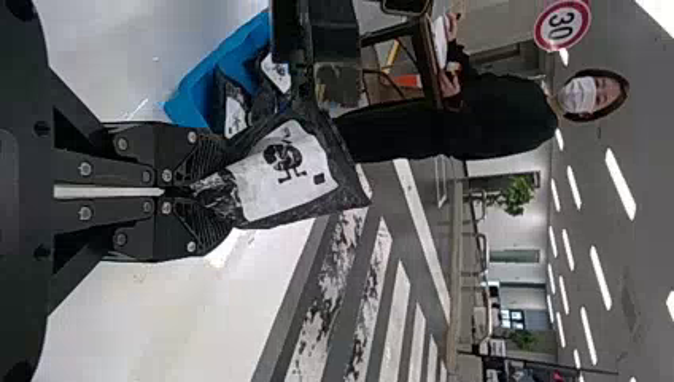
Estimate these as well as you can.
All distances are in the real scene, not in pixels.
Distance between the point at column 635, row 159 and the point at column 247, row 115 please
Approximately 5.65 m
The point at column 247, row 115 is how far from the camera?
Approximately 0.56 m
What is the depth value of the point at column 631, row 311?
Approximately 4.72 m
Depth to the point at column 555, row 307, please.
Approximately 7.47 m
